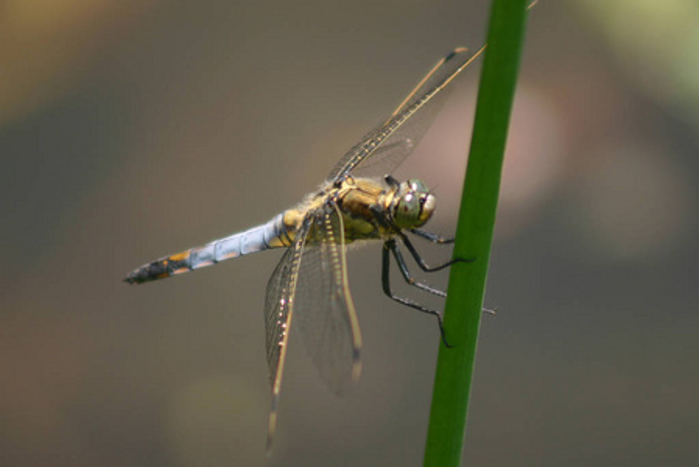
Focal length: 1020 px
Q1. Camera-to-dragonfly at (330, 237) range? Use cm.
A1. 15cm

